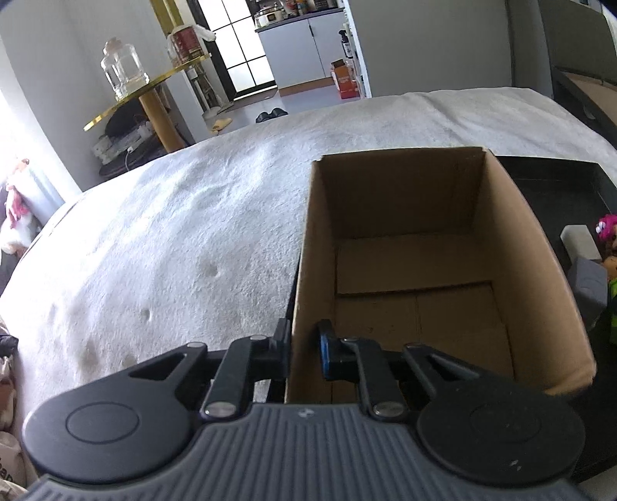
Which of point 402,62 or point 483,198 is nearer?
point 483,198

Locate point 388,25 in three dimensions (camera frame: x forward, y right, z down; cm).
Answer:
(98.6, 40.4, -109.4)

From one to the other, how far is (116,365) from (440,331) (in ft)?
1.08

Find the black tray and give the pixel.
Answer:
[559, 174]

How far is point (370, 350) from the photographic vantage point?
0.09 m

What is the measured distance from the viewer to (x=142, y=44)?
1.14 metres

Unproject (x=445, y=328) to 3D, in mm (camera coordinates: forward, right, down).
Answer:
(187, 105, 54)

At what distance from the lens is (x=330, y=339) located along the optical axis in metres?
0.11

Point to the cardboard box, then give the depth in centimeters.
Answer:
(532,278), 13.2 centimeters

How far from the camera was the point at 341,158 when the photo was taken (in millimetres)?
198

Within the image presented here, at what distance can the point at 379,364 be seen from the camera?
3.16 inches

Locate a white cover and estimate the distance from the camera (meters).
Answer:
(174, 239), 0.378 meters

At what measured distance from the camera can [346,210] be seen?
23.1 centimetres

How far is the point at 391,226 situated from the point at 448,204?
54 mm

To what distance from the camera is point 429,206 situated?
219 mm

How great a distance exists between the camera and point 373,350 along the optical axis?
0.295 feet

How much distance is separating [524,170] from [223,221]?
0.39m

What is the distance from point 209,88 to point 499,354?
3192 mm

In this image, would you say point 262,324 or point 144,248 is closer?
point 262,324

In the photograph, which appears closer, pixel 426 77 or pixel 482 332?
pixel 482 332
